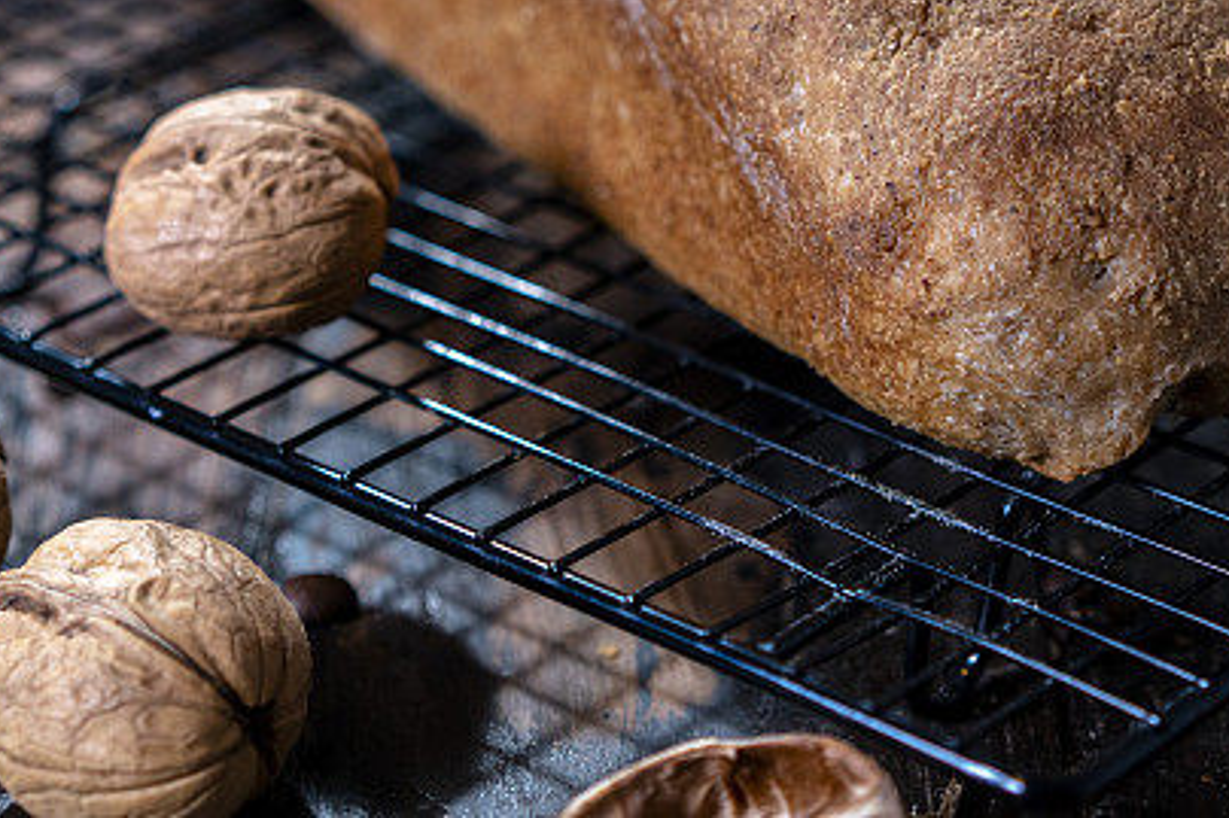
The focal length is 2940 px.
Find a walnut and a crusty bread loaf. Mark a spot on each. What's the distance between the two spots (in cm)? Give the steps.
Walnut: at (250, 214), depth ~ 38.3 cm
Crusty bread loaf: at (825, 4), depth ~ 38.4 cm
Offset in the image plane ~ 8.0 cm
Depth offset = 38.4 - 38.3 = 0.1 cm
Straight-line distance = sqrt(offset in the image plane**2 + depth offset**2) = sqrt(8.0**2 + 0.1**2) = 8.0 cm
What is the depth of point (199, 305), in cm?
38.5
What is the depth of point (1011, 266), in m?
0.36
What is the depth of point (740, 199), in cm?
39.4
